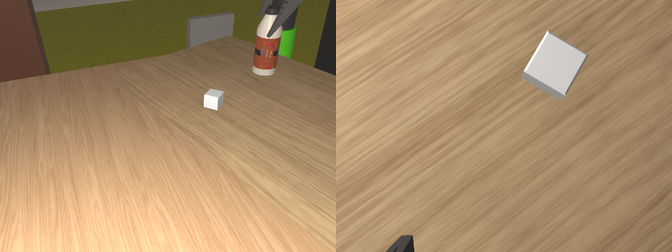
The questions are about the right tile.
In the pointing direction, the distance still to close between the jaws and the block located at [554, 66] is 0.15 m.
